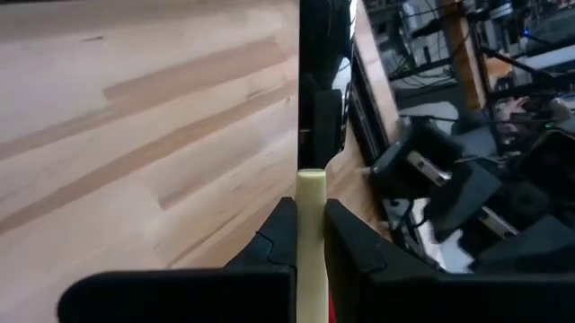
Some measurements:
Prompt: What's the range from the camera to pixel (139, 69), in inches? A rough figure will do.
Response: About 10 in.

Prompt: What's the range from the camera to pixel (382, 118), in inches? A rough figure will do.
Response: About 21 in.

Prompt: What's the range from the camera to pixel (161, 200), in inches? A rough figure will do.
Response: About 10 in.

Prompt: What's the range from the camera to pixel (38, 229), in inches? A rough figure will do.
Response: About 8 in.

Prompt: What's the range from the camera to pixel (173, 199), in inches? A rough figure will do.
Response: About 11 in.

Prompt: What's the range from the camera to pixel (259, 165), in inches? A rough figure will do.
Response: About 14 in.

